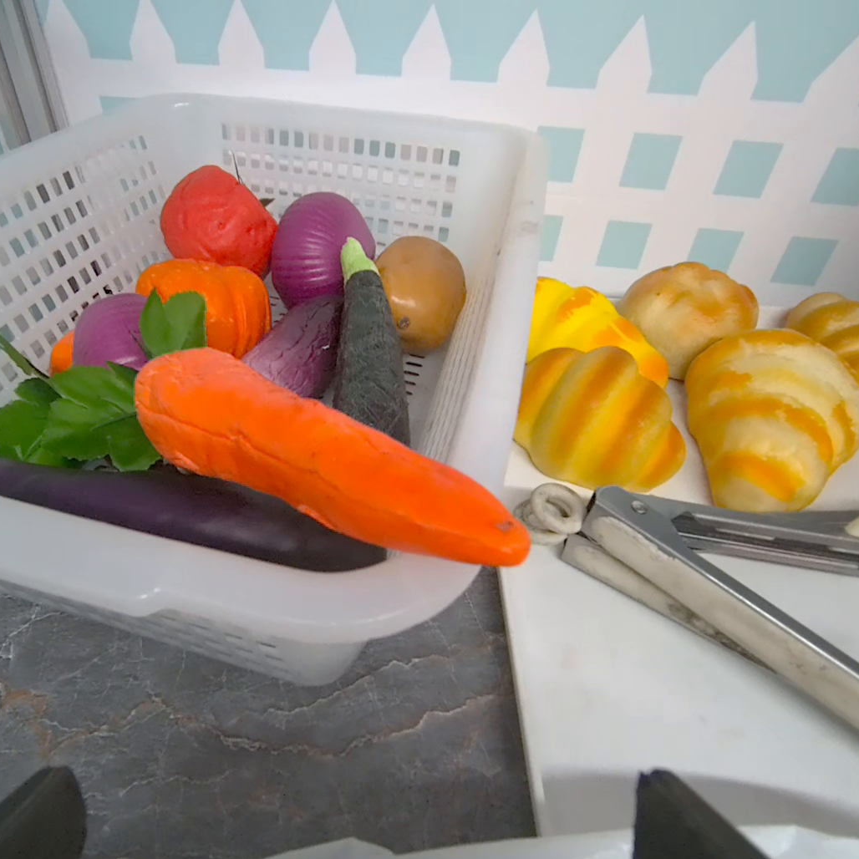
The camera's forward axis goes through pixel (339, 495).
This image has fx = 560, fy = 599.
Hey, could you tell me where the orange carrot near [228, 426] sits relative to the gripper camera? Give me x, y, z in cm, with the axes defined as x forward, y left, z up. 14.7, 3.2, 1.4
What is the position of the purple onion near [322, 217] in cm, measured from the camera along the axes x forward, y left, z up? 32.8, 1.7, 14.6
